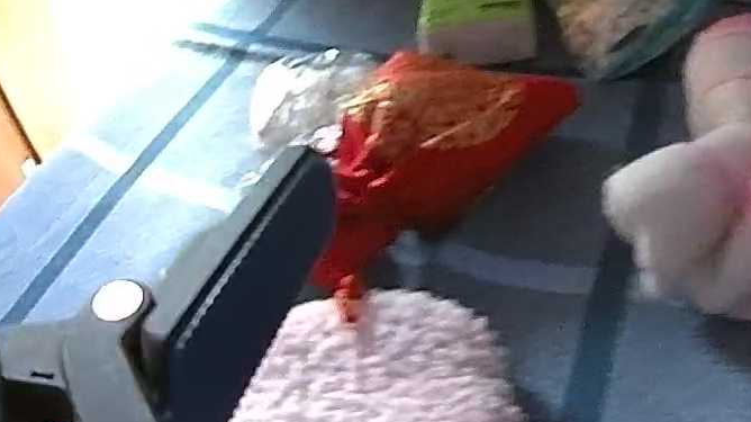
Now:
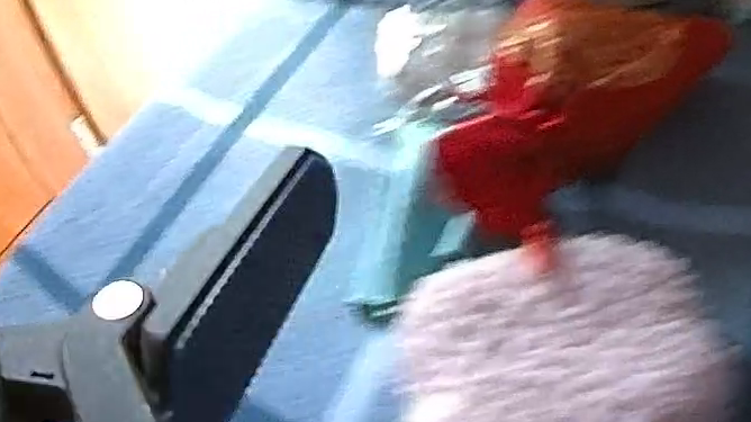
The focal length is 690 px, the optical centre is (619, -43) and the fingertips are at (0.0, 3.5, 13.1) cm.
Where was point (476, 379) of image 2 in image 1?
[280, 414]
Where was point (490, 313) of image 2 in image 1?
[300, 356]
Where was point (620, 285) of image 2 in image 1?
[417, 338]
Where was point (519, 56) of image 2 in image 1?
[363, 115]
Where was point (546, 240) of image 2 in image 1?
[350, 293]
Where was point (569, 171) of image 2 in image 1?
[401, 228]
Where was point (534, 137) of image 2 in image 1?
[360, 196]
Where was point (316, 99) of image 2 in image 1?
[202, 150]
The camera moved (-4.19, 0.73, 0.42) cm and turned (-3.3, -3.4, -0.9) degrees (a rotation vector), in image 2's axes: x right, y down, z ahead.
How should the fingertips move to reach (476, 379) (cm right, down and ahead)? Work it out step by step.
In image 1: (280, 414)
Lens distortion: too large to triangulate
Estimated depth ≈ 12.3 cm
Right of the camera ≈ -3.0 cm
Down from the camera ≈ 8.9 cm
Offset = (right, down, depth) − fingertips = (-3.0, 8.9, 12.3) − (0.0, 3.5, 13.1) = (-3.0, 5.4, -0.8) cm
Is that point where the fingertips would close? no
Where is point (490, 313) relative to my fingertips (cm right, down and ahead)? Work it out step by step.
In image 1: (300, 356)
Lens distortion: too large to triangulate
Estimated depth ≈ 14.0 cm
Right of the camera ≈ -2.9 cm
Down from the camera ≈ 8.1 cm
Offset = (right, down, depth) − fingertips = (-2.9, 8.1, 14.0) − (0.0, 3.5, 13.1) = (-2.9, 4.6, 0.9) cm
Is that point where the fingertips would close? no
